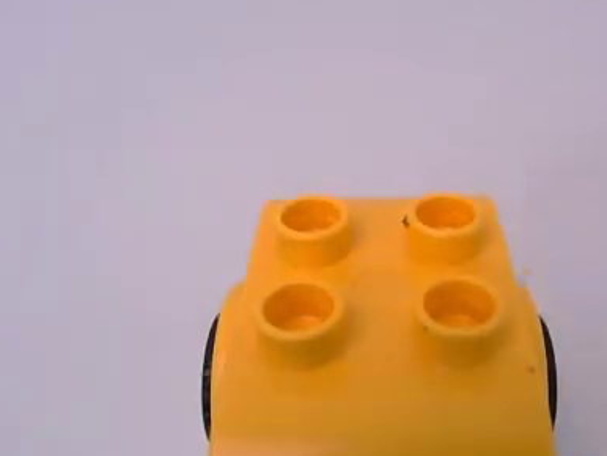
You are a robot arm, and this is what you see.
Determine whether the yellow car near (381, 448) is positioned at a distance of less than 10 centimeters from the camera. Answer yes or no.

yes

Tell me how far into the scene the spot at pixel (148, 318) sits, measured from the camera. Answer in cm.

about 21.5 centimeters

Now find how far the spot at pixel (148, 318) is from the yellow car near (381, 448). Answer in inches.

about 6.5 inches

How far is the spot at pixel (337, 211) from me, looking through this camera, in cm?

about 8.7 centimeters

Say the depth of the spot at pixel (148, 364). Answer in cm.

about 20.7 centimeters

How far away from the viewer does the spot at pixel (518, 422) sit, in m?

about 0.061 meters

